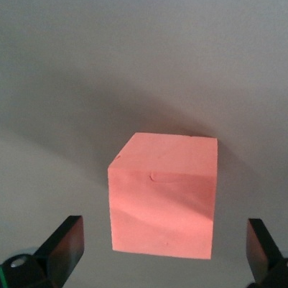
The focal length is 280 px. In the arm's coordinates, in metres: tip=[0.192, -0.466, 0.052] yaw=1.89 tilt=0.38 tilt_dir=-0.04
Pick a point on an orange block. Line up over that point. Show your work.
Orange block: pixel (164, 196)
Going straight down, the gripper lands at: (165, 231)
Offset right in the image ≈ 0.001 m
Offset up in the image ≈ 0.026 m
Image right, in the arm's axes = (cos(yaw), sin(yaw)) = (cos(1.89), sin(1.89)) = (-0.314, 0.949)
Image up, in the arm's axes = (-sin(yaw), cos(yaw)) = (-0.949, -0.314)
Move = offset right × image right + offset up × image up = 0.001 × (-0.314, 0.949) + 0.026 × (-0.949, -0.314) = (-0.025, -0.007) m
New position = tip + move = (0.192, -0.466) + (-0.025, -0.007) = (0.167, -0.473) m
Length of the move = √((-0.025)² + (-0.007)²) = 0.026 m
Lined up to begin with (within 0.02 m)? 0.026 ≥ 0.02, so no
